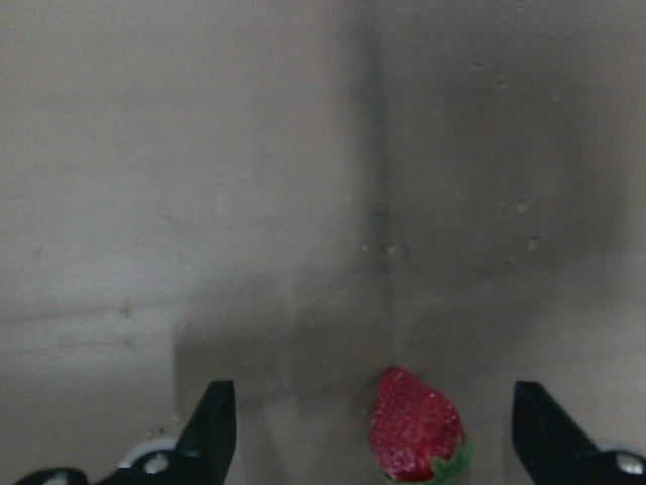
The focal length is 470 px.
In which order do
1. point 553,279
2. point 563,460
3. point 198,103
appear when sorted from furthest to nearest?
point 553,279 > point 198,103 > point 563,460

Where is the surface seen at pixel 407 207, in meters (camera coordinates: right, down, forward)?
(0.025, -0.011, 0.149)

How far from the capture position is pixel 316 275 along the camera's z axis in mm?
145

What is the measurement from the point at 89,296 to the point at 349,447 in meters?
0.093

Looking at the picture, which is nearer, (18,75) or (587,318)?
(18,75)

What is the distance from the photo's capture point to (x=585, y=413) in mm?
167

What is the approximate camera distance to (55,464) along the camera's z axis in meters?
0.136

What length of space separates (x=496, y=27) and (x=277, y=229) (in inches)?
3.77

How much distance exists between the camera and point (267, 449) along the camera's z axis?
0.147 meters

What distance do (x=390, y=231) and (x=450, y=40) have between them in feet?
0.208

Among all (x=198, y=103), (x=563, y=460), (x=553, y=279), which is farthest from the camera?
(x=553, y=279)

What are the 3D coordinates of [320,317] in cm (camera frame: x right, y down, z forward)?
(-0.2, 2.4, 14.6)

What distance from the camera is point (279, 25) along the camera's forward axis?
0.453ft

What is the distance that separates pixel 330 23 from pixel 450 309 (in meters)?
0.098

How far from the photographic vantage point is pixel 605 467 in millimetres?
102

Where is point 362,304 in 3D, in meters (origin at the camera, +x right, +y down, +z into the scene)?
(0.011, 0.020, 0.149)

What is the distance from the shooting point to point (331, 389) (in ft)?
0.488

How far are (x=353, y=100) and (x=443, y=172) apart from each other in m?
0.037

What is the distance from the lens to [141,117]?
13.3 cm

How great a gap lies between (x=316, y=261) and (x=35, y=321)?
3.23 inches

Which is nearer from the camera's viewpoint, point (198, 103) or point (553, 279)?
point (198, 103)

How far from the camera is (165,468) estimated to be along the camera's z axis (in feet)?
0.334
